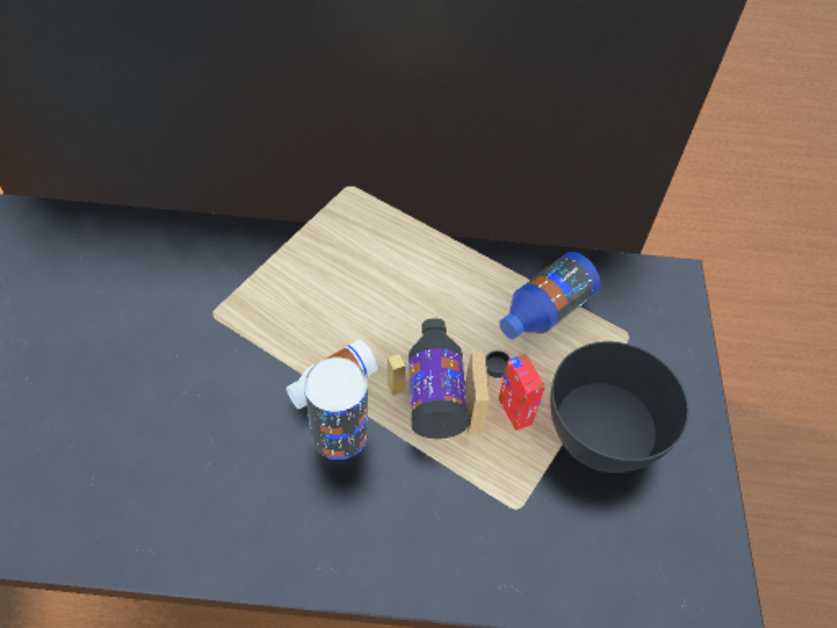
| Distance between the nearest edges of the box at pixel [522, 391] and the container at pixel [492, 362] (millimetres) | 25 mm |
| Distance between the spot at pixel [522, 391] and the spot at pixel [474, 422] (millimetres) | 71 mm |
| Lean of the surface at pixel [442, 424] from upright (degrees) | 0 deg |
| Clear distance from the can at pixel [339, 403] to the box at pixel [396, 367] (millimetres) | 49 mm |
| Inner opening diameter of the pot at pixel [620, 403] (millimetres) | 150 mm |
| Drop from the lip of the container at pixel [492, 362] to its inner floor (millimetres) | 11 mm |
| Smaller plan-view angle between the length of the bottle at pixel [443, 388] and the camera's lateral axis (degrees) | 88 deg |
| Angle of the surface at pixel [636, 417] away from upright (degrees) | 90 deg |
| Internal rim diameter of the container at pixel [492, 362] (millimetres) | 29 mm |
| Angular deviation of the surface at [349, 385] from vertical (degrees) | 90 deg |
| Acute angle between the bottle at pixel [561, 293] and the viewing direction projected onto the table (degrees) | 44 deg |
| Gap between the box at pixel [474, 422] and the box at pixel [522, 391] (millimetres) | 25 mm |
